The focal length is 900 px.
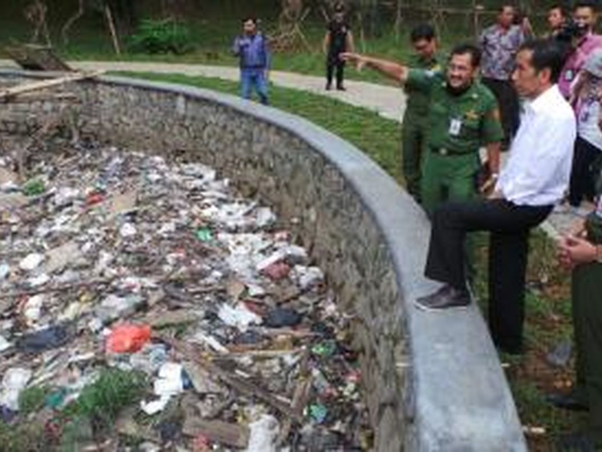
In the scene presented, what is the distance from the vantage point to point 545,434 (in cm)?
463

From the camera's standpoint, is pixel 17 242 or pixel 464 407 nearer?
pixel 464 407

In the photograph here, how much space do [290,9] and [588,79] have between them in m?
19.5

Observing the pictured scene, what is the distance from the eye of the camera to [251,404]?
21.2ft

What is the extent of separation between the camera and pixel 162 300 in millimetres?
8007

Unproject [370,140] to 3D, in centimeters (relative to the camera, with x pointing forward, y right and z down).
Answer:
(1158, 90, -109)

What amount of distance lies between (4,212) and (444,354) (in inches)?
354

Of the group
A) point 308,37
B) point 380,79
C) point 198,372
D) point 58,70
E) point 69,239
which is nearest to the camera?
point 198,372

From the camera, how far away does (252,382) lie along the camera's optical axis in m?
6.65

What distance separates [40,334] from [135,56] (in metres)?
16.6

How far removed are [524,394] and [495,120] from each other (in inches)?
69.0

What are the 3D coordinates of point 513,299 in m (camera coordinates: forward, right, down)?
(5.43, 1.28, 0.44)

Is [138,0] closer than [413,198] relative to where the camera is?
No

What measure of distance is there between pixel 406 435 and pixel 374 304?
2.09 m

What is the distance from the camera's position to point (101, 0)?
25702mm

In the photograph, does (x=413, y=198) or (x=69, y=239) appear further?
(x=69, y=239)

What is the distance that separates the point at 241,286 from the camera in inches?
326

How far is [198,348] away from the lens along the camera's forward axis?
7.11m

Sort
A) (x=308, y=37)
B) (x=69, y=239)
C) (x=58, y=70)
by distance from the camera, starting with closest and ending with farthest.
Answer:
1. (x=69, y=239)
2. (x=58, y=70)
3. (x=308, y=37)

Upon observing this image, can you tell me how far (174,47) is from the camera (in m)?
23.9

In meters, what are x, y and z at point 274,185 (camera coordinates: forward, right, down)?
(9.95, -0.29, -0.44)

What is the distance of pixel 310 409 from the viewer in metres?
6.31

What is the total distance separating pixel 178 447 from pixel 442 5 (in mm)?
24409
